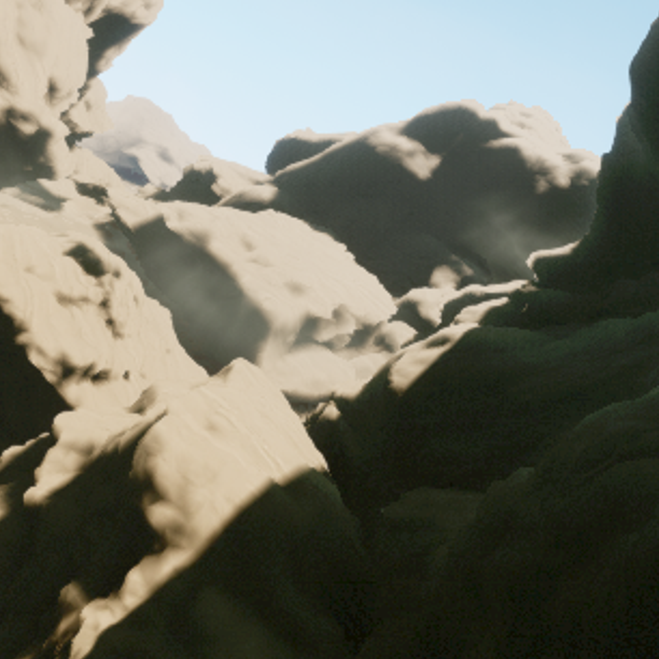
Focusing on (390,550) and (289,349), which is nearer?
(390,550)

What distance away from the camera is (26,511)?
2688 centimetres

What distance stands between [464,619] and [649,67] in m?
30.4

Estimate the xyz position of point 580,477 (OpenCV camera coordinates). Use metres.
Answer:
(5.51, 3.12, 17.51)

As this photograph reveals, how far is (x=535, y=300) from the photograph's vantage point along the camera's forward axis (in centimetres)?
4372

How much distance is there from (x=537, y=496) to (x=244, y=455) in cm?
1147

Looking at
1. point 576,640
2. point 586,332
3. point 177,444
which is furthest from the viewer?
point 586,332

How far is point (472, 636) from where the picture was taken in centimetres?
2050

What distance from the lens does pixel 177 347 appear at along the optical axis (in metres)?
55.0

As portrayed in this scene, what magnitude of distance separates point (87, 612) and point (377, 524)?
13603 mm

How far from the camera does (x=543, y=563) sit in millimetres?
16672

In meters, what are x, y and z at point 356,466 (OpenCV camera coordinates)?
(1.02, 6.55, 37.18)

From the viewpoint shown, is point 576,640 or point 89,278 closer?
point 576,640

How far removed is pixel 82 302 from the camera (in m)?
41.7

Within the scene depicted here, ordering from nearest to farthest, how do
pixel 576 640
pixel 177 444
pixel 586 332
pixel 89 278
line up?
1. pixel 576 640
2. pixel 177 444
3. pixel 586 332
4. pixel 89 278

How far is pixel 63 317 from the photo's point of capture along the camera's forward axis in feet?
131

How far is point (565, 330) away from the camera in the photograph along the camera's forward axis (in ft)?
132

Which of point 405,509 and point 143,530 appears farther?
point 405,509

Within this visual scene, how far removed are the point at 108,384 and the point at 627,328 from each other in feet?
93.8

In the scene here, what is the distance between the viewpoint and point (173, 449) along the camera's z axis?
25.9 m

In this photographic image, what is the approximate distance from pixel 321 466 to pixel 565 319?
18748 mm

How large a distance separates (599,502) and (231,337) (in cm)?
5706

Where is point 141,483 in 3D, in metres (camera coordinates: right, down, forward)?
(-6.88, 5.30, 25.14)
